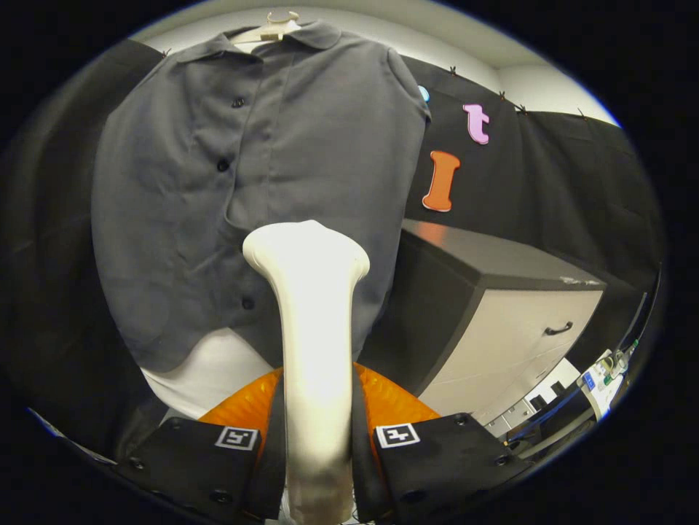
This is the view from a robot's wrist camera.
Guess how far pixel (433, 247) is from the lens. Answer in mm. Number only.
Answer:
256
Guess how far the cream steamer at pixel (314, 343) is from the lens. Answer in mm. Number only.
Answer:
114
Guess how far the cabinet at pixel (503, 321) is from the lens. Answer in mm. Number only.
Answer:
213
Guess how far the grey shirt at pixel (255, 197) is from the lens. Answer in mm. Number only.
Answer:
242
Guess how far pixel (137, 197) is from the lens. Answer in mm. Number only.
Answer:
193
